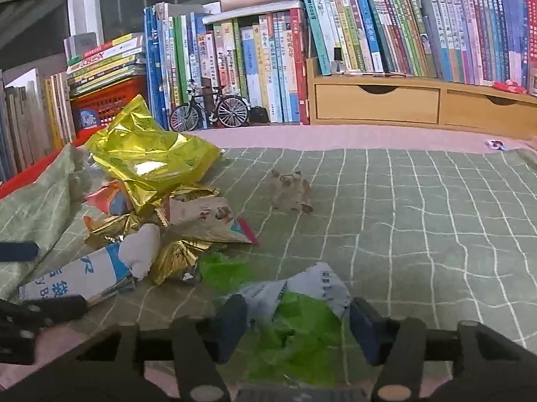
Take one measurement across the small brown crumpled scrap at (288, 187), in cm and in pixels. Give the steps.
True size: about 3.9 cm
Endpoints: (286, 210), (290, 172)
Apparent size = sqrt((290 - 286)^2 + (210 - 172)^2) = 38 px
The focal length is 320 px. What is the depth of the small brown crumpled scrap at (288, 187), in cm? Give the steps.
Distance = focal length * true size / apparent size = 320 * 3.9 / 38 = 32.8 cm
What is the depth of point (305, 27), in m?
0.53
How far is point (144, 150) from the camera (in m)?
0.35
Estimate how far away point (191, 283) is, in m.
0.23
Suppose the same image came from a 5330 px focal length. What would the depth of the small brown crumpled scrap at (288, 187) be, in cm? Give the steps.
Distance = focal length * true size / apparent size = 5330 * 3.9 / 38 = 547.0 cm
